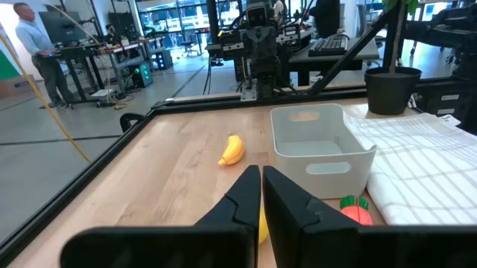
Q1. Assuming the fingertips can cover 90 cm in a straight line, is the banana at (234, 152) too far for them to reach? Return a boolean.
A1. False

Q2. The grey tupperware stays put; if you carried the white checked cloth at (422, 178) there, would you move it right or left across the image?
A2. Left.

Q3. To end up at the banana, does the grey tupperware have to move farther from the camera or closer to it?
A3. Farther.

